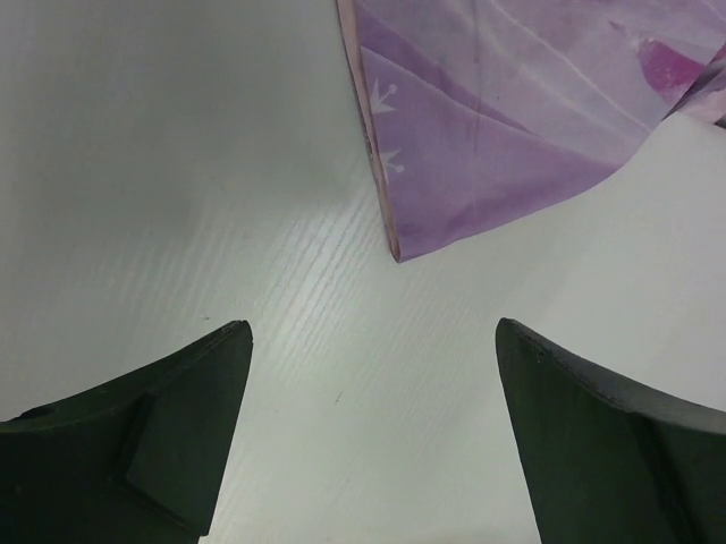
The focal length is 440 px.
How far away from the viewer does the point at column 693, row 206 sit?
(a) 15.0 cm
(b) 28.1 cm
b
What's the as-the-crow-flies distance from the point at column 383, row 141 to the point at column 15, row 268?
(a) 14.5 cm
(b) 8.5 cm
a
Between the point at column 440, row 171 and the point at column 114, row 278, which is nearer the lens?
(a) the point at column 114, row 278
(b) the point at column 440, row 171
a
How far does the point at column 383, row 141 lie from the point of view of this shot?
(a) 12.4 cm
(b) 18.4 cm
b
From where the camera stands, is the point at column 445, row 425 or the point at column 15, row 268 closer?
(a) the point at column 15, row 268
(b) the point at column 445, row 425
a
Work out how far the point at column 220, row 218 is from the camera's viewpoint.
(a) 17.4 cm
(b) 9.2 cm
a
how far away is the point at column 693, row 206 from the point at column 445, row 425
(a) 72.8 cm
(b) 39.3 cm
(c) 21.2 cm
c
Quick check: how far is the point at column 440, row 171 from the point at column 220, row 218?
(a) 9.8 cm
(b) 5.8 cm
a
